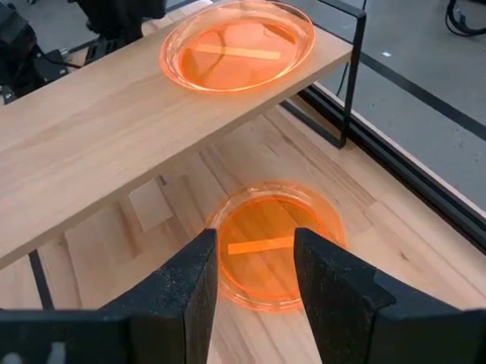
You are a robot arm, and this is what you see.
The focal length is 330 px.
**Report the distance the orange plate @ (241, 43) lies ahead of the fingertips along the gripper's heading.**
The orange plate @ (241, 43) is 287 mm ahead.

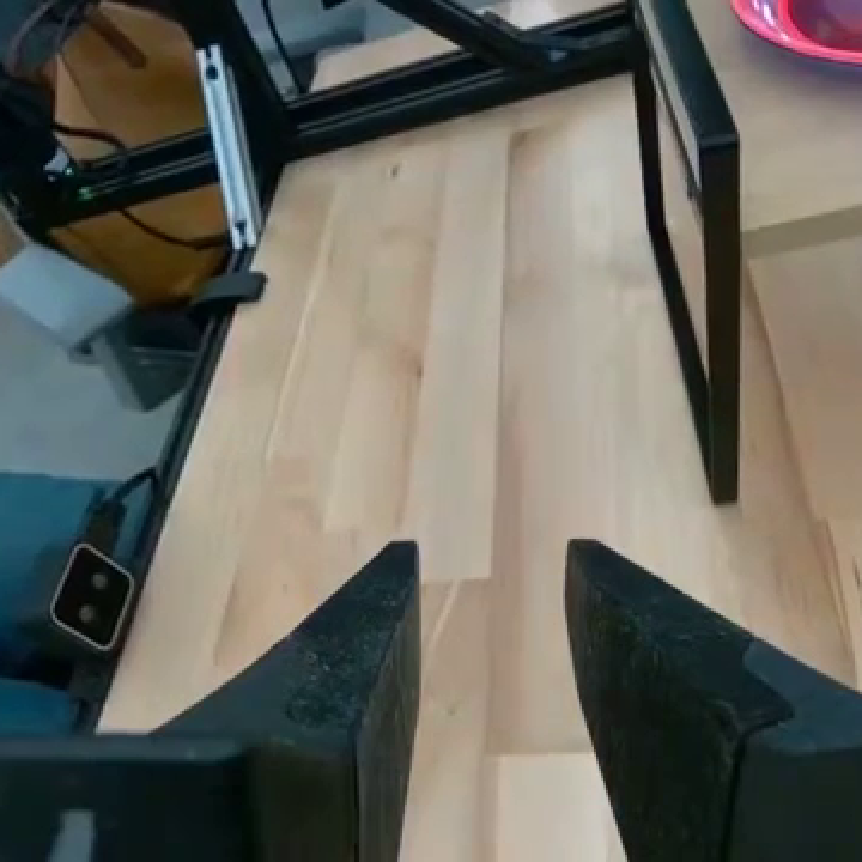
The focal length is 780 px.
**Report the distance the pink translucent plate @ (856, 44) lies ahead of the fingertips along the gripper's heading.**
The pink translucent plate @ (856, 44) is 191 mm ahead.

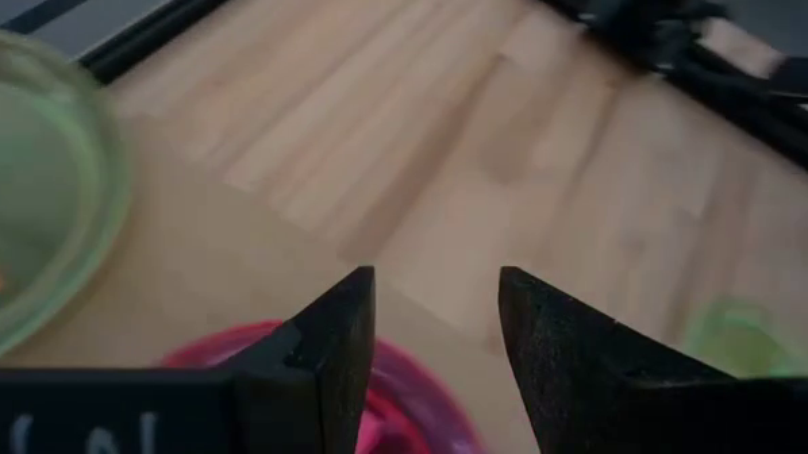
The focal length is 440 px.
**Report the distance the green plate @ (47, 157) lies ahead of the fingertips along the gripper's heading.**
The green plate @ (47, 157) is 87 mm ahead.

